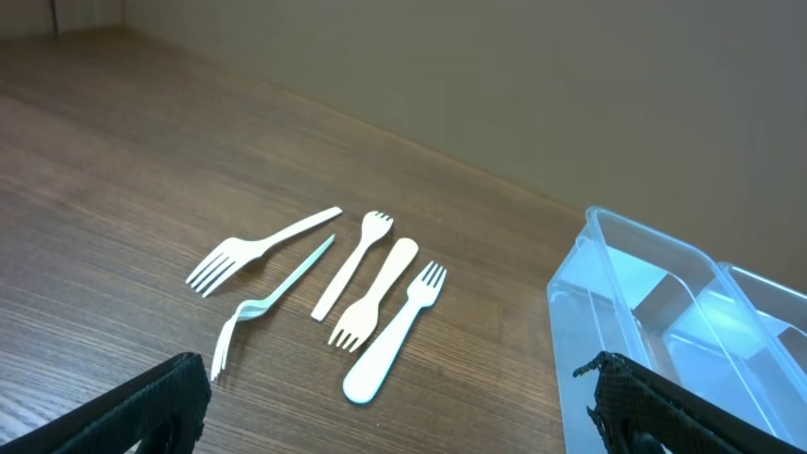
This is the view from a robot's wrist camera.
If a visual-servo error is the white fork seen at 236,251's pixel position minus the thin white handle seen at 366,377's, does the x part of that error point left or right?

left

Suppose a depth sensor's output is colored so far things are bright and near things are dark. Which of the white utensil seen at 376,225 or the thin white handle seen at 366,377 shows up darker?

the thin white handle

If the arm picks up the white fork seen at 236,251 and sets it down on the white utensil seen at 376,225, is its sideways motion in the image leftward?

no

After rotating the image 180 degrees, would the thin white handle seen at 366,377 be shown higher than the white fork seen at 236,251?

yes

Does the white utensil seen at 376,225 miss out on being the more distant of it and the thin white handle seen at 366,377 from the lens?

no

